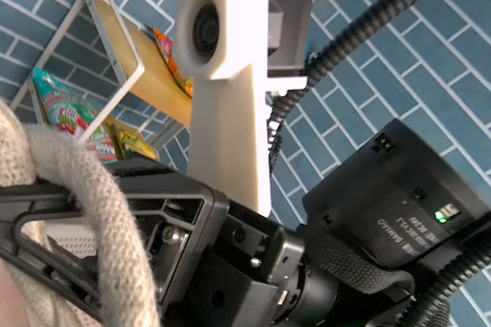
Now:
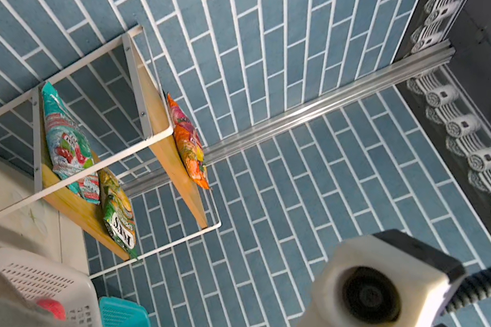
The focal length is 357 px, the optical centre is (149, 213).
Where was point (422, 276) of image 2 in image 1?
moved
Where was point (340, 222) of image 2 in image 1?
[386, 90]
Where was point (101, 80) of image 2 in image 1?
[85, 43]
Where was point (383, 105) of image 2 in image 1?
out of view
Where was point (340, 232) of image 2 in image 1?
[388, 101]
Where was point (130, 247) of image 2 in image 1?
hidden
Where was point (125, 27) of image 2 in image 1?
out of view
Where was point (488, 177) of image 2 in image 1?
out of view
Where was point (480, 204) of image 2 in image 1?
out of view
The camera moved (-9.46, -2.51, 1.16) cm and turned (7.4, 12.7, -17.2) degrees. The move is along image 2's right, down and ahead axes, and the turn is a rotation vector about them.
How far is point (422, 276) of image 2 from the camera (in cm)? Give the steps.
Match in image 1: it moved, so can't triangulate
Estimated depth ≈ 10.3 cm
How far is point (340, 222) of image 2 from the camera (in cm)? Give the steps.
Match in image 1: (386, 90)
Lens distortion: small, but non-square pixels can throw off triangulation
Estimated depth ≈ 81.6 cm
